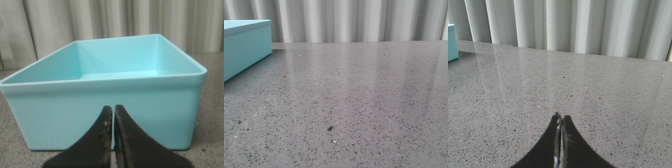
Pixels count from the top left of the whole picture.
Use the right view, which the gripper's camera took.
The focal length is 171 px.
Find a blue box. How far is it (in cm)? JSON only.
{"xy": [452, 41], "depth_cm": 52.4}
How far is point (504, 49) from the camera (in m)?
0.648
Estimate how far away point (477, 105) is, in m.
0.332
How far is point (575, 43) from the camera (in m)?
0.633
